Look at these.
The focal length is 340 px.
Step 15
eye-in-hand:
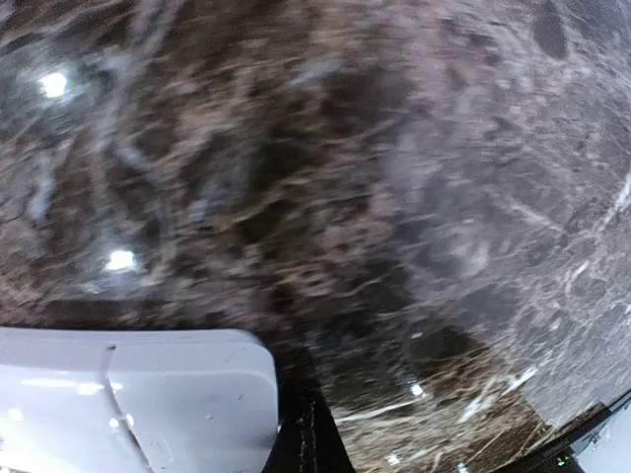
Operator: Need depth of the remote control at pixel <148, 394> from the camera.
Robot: That's 6cm.
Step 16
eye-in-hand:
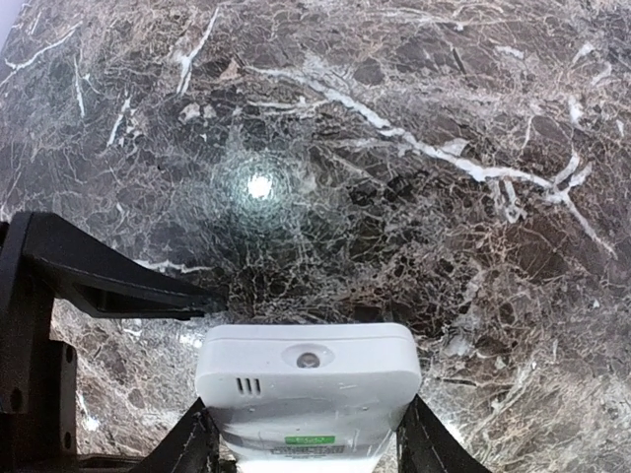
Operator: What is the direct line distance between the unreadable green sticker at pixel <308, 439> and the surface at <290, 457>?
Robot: 2cm or so.
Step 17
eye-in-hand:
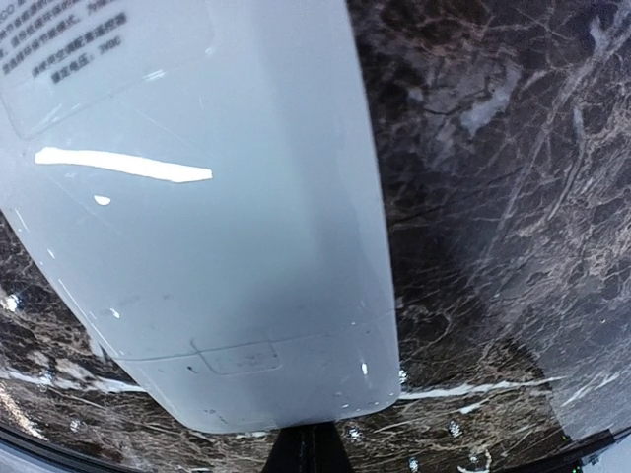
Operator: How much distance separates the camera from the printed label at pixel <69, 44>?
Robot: It's roughly 3cm from the lens.
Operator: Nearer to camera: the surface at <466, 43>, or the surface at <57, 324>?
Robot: The surface at <466, 43>, by the look of it.
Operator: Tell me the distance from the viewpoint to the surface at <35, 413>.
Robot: Somewhere near 11cm.
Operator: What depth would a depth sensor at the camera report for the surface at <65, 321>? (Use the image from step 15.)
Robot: Approximately 7cm.
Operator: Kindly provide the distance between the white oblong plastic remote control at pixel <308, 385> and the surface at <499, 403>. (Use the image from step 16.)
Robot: Somewhere around 13cm.
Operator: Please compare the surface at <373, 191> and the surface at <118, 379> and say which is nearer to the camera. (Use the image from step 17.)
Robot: The surface at <373, 191>, I think.
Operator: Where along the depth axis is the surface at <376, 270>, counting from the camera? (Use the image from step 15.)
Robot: The depth is 8cm.
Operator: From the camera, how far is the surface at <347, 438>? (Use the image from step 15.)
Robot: That's 11cm.
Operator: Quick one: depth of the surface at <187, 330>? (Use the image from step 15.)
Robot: 8cm.
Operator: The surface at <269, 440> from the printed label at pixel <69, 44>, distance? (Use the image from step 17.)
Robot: Somewhere around 13cm.
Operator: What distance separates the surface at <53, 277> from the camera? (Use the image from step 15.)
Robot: Somewhere near 6cm.
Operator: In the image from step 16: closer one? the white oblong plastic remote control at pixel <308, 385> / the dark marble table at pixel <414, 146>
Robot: The white oblong plastic remote control is closer.
